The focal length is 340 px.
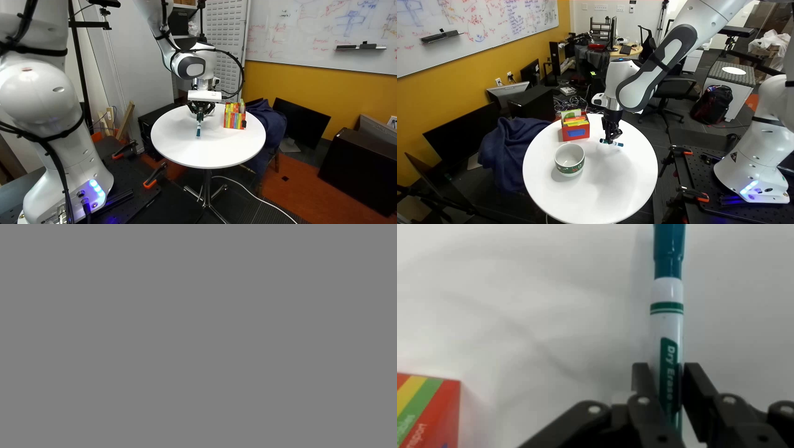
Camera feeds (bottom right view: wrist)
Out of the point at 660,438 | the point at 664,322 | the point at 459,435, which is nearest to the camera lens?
the point at 660,438

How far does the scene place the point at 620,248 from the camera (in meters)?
0.225

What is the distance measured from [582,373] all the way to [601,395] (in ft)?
0.081

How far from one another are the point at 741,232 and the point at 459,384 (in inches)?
8.76

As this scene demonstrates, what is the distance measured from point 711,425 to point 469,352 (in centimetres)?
17.9

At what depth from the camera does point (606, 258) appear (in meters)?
0.227

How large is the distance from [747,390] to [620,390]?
0.105 meters

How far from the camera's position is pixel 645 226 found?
22.1 centimetres

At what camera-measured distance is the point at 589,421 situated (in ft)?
0.365

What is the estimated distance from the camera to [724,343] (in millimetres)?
257

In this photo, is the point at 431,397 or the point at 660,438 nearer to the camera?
the point at 660,438

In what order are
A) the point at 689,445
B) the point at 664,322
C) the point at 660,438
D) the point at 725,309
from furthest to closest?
the point at 689,445 > the point at 725,309 > the point at 664,322 > the point at 660,438

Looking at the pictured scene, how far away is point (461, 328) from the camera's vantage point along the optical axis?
23.8cm

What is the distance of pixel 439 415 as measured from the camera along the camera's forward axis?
0.706 feet

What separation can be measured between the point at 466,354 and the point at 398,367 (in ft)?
0.160

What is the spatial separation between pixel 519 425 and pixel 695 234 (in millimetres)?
192

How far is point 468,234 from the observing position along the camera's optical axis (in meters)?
0.217

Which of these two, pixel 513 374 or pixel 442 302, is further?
pixel 513 374

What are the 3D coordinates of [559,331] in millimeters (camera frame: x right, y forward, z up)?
(-25, 244, 3)

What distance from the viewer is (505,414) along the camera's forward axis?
0.877 feet

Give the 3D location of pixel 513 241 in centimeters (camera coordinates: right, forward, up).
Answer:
(-5.2, 22.0, 5.9)

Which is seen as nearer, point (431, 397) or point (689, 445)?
point (431, 397)

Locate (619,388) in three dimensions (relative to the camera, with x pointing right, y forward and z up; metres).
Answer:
(0.019, 0.265, -0.040)
